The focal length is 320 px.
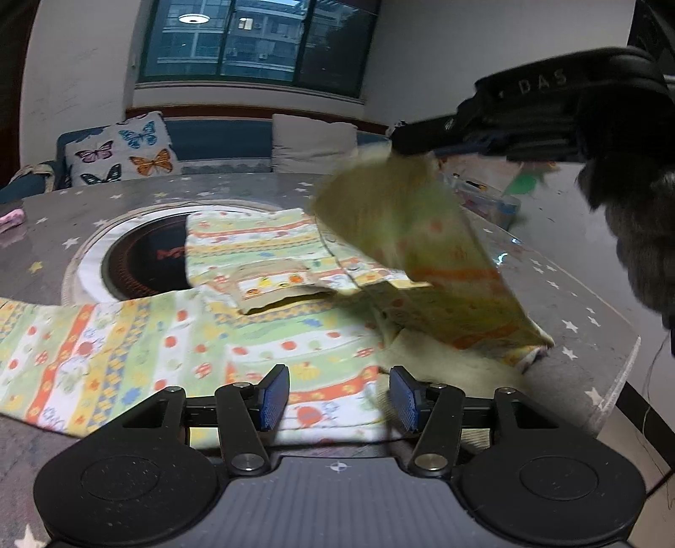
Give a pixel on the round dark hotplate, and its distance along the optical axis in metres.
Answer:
[139, 261], 0.268 metres

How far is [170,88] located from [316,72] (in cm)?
132.4

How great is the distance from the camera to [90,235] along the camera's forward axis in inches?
11.30

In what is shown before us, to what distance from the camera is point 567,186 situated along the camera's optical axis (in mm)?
1263

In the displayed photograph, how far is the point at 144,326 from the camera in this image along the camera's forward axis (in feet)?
0.625

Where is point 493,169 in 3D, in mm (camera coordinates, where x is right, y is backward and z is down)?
(953, -1663, -781)

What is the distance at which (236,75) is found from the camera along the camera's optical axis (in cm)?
206.6

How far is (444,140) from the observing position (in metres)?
0.139

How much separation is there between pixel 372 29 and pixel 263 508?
346.8 centimetres

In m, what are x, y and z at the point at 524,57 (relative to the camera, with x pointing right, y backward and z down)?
(1.112, -1.223, -1.436)

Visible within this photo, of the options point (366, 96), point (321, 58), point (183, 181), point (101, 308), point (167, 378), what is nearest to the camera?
point (167, 378)

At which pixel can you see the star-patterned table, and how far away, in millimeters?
[570,295], 403 millimeters

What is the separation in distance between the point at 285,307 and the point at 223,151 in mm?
1795

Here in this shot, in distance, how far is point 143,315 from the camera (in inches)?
7.74

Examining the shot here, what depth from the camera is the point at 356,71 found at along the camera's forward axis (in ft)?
8.169

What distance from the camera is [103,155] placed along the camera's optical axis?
110.6cm

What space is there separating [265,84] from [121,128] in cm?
137.1

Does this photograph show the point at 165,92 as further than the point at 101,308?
Yes

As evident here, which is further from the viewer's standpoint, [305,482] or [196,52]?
[196,52]
